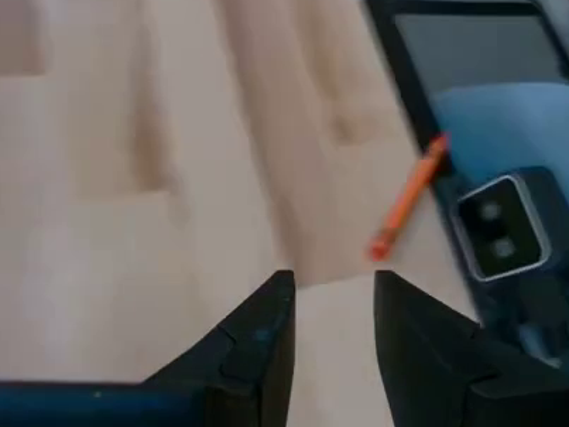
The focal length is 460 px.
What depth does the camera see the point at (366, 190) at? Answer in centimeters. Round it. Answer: about 24 centimeters
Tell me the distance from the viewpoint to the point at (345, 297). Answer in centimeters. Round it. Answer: about 22 centimeters
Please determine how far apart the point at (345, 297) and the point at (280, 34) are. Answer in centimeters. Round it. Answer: about 15 centimeters
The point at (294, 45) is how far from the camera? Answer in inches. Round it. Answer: about 10 inches
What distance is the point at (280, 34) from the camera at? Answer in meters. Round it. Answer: about 0.26 meters
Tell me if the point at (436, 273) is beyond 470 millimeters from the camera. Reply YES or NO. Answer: NO
